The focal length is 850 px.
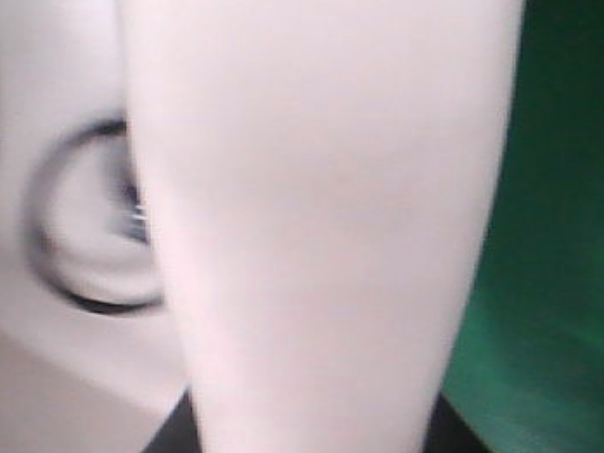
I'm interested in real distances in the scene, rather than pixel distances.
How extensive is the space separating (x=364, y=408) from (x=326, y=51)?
0.129 feet

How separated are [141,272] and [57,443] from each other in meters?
0.050

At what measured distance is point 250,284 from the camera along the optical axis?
3.31 inches

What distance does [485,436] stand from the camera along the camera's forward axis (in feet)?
0.774

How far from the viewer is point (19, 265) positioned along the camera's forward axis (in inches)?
9.03

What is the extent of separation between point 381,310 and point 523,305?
0.497 ft

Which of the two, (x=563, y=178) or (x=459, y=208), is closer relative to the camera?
(x=459, y=208)

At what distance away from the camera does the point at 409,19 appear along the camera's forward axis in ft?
0.253

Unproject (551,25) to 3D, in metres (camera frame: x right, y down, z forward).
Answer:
(0.063, -0.051, 0.217)

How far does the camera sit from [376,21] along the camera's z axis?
7.6 cm

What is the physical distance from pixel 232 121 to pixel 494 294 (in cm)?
16.4

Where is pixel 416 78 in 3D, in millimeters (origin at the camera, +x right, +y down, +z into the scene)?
(11, -14, 79)

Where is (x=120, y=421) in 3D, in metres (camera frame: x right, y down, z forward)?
(-0.046, 0.049, 0.217)

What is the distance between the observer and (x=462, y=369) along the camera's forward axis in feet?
0.772

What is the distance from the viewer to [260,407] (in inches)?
4.05

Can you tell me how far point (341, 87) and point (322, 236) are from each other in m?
0.015

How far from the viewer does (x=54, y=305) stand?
230 millimetres

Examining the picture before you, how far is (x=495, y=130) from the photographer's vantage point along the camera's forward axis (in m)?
0.088

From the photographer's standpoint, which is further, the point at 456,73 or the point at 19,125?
the point at 19,125

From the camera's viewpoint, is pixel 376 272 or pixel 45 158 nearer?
pixel 376 272

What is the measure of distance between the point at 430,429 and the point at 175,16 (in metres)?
0.052
